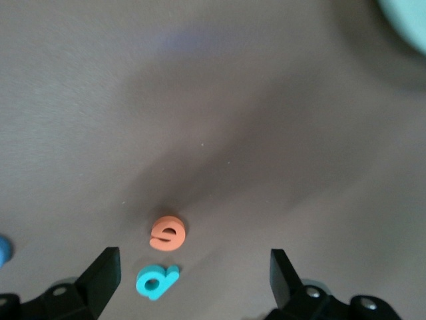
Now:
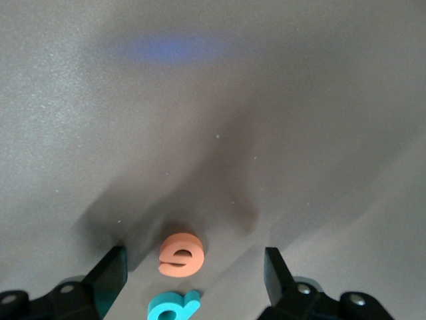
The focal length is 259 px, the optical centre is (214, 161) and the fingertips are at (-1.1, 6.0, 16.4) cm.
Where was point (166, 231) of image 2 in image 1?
[159, 212]
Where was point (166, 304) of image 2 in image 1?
[152, 273]
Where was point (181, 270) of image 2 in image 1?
[166, 245]
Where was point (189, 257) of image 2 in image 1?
[174, 235]
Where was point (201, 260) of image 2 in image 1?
[182, 238]
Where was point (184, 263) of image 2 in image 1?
[169, 239]
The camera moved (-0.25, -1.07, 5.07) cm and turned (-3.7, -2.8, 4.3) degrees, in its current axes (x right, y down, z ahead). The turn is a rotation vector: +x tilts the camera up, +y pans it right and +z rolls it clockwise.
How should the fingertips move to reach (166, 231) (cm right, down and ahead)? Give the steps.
Match in image 1: (159, 212)
Lens distortion: small
With the camera's turn undone = (159, 212) rotated by (3.7, 2.8, -4.3) degrees = (176, 198)
Shift in y = 198 - 231 = -33 px
Pixels from centre = 198 - 161 = 37 px
Depth = (focal length * move down - pixels from centre * move ahead) / shift = (259 * (-1.07) - 37 * 5.07) / (-33) = (-277.13 - 187.59) / (-33) = -464.72 / (-33) = 14.1 cm
Right of the camera = (x - centre x) * depth / focal length = (166 - 214) * 14.1 / 259 = -2.6 cm
Down from the camera = (y - centre y) * depth / focal length = (231 - 161) * 14.1 / 259 = 3.8 cm
From the fingertips = (right, down, depth) - fingertips = (-2.6, 3.8, 14.1) - (-1.1, 6.0, 16.4) = (-1.5, -2.2, -2.3) cm
Would the fingertips close on that exact spot? no
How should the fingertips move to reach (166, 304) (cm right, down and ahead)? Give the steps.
Match in image 1: (152, 273)
Lens distortion: small
With the camera's turn undone = (152, 273) rotated by (3.7, 2.8, -4.3) degrees = (174, 256)
Shift in y = 256 - 304 = -48 px
Pixels from centre = 256 - 161 = 95 px
Depth = (focal length * move down - pixels from centre * move ahead) / shift = (259 * (-1.07) - 95 * 5.07) / (-48) = (-277.13 - 481.65) / (-48) = -758.78 / (-48) = 15.8 cm
Right of the camera = (x - centre x) * depth / focal length = (166 - 214) * 15.8 / 259 = -2.9 cm
Down from the camera = (y - centre y) * depth / focal length = (304 - 161) * 15.8 / 259 = 8.7 cm
From the fingertips = (right, down, depth) - fingertips = (-2.9, 8.7, 15.8) - (-1.1, 6.0, 16.4) = (-1.8, 2.7, -0.6) cm
Would the fingertips close on that exact spot? no
